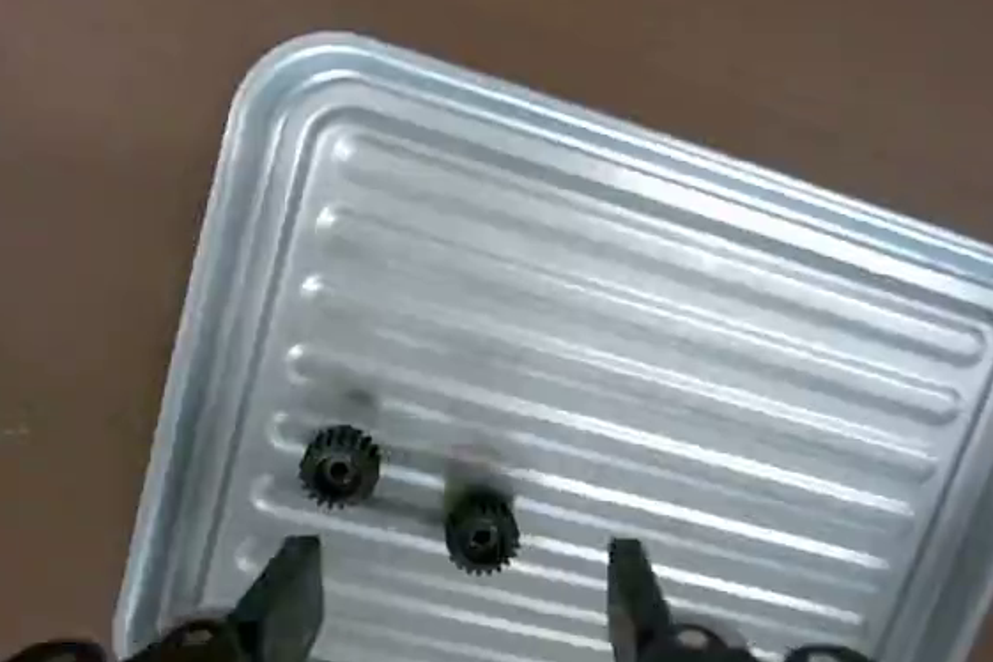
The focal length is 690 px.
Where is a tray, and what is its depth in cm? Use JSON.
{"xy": [678, 349], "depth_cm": 20.2}
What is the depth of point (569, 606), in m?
0.213
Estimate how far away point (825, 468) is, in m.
0.212
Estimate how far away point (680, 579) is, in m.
0.215
